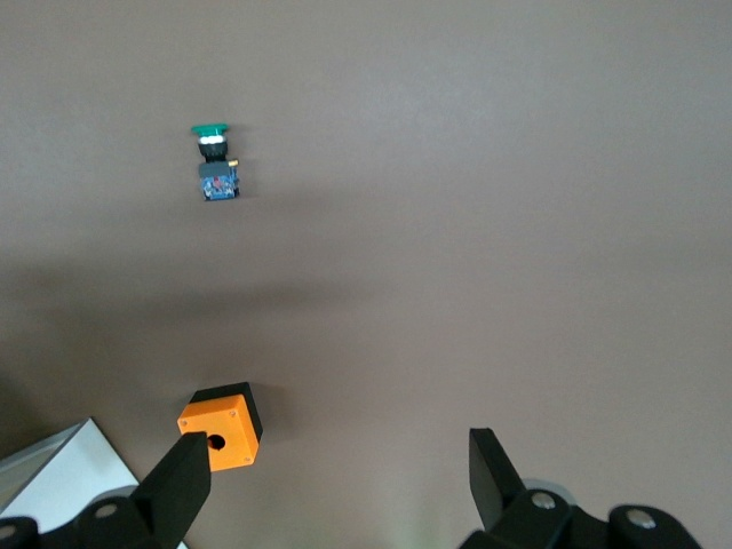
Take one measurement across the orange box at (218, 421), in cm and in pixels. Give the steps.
Actual size: about 9.7 cm
Edge pixels: (212, 389), (228, 469)
Size in pixels = sqrt((228 - 212)^2 + (469 - 389)^2) = 82 px
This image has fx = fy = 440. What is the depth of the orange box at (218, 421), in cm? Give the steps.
Distance from the camera = focal length * actual size / size in pixels = 440 * 9.7 / 82 = 52.0 cm
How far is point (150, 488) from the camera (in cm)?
11.4
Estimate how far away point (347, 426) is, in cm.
59.2
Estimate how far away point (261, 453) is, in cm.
59.9
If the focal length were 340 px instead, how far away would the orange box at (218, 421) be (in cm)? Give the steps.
Distance from the camera = focal length * actual size / size in pixels = 340 * 9.7 / 82 = 40.2 cm
